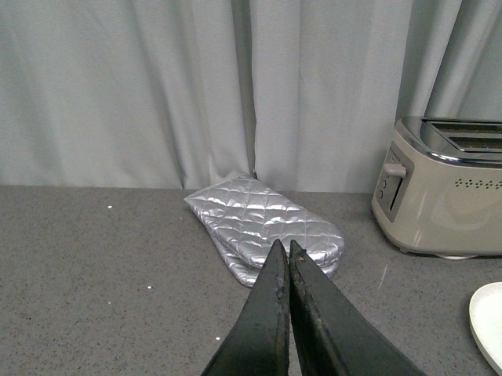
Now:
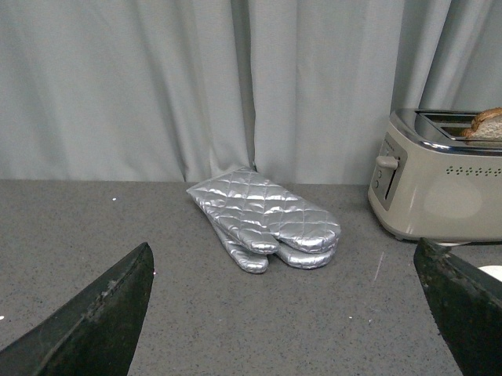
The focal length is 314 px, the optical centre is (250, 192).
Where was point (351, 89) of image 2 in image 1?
[355, 96]
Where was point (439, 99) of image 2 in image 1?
[446, 106]
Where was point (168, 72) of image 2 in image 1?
[166, 76]
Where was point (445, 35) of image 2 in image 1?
[452, 41]
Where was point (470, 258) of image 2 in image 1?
[478, 273]
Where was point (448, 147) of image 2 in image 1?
[456, 159]
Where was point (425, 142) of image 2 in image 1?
[432, 153]
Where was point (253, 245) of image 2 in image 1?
[253, 259]
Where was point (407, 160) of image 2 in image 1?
[414, 171]
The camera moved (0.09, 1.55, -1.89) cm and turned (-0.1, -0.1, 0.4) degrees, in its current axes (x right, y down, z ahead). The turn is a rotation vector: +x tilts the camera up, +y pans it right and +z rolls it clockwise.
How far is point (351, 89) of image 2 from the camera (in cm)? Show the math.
Same point in image 1: (355, 96)
Lens distortion: small
Without the rotation = (355, 96) rotated by (0.1, 0.1, -0.4) degrees = (355, 95)
Disparity in y = 95 - 89 = 6 px, too small to triangulate
Depth ≈ 56.9 cm
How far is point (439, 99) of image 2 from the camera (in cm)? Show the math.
Same point in image 1: (446, 106)
Lens distortion: small
Without the rotation = (446, 106) rotated by (0.1, 0.1, -0.4) degrees = (446, 104)
Disparity in x = 446 - 439 = 7 px, too small to triangulate
Depth ≈ 58.7 cm
